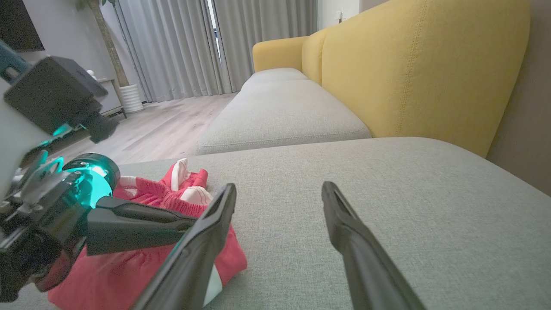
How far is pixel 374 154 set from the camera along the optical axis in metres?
0.380

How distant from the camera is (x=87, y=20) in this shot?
8.263 feet

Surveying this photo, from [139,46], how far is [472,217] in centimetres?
424.7

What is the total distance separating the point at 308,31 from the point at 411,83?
3239 millimetres

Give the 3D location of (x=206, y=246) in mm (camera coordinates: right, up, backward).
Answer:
(-24, -26, -73)

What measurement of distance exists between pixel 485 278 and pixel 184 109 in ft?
10.145

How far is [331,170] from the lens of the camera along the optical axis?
335 millimetres

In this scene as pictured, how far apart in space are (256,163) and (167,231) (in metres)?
0.245

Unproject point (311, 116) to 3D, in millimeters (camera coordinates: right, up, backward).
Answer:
(115, 178, -676)

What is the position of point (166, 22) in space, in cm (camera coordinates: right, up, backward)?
(-161.0, 221.2, -304.7)

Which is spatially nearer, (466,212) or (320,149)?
(466,212)

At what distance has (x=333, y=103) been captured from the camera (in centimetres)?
82.9

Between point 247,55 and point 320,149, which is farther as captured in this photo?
point 247,55

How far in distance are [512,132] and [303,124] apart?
54.6 cm

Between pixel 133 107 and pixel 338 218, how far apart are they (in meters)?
3.573

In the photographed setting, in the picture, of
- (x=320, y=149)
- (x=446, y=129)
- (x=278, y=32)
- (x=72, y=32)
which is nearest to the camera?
(x=320, y=149)

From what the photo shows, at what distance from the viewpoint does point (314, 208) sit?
26.2 centimetres

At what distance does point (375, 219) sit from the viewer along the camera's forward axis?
0.239 meters

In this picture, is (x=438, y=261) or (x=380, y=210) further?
(x=380, y=210)

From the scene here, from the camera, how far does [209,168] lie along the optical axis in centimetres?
38.4

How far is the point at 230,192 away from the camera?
0.325 ft

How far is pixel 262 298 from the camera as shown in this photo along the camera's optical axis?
0.178 m

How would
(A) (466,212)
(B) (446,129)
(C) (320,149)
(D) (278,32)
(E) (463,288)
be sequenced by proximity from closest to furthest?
(E) (463,288)
(A) (466,212)
(C) (320,149)
(B) (446,129)
(D) (278,32)
